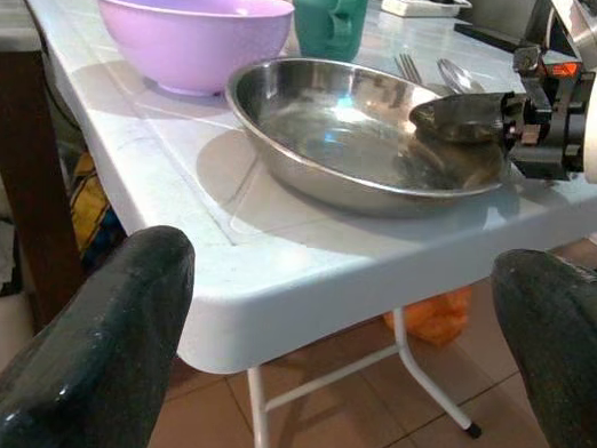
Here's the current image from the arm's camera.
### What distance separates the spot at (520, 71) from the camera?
~23.6 centimeters

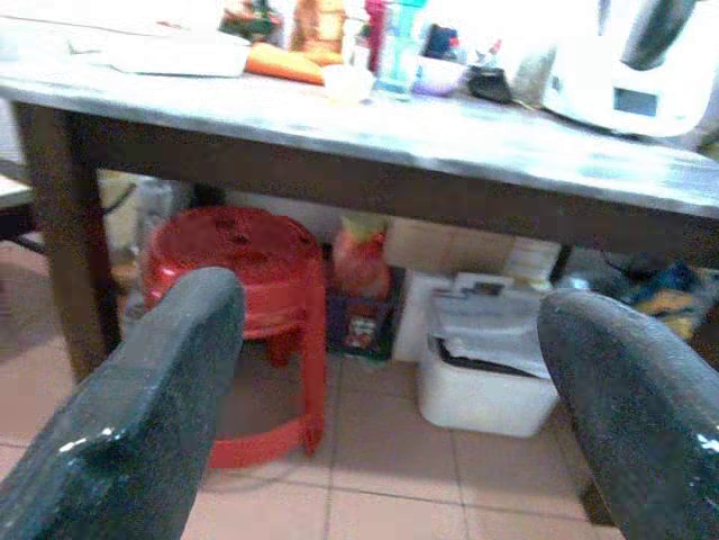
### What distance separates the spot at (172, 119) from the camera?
~51.4 centimeters

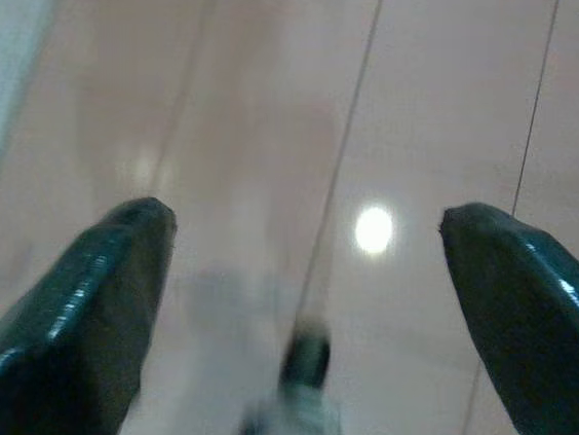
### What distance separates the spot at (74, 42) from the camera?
~72.7 centimeters

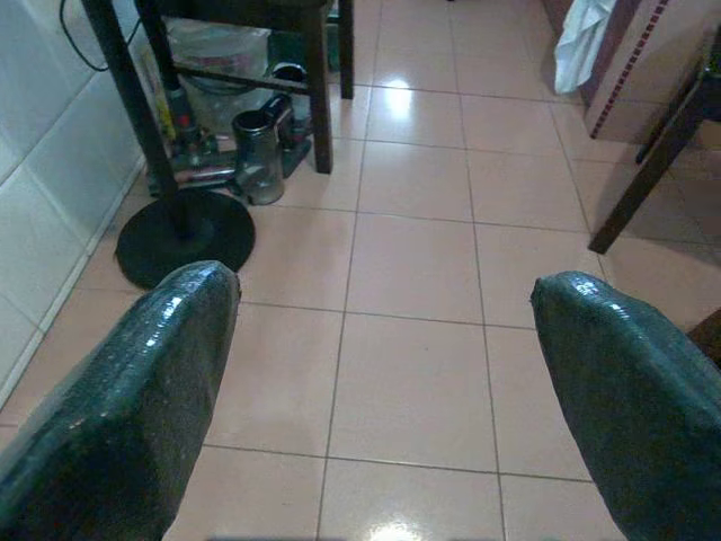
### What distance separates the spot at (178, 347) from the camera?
~7.0 centimeters

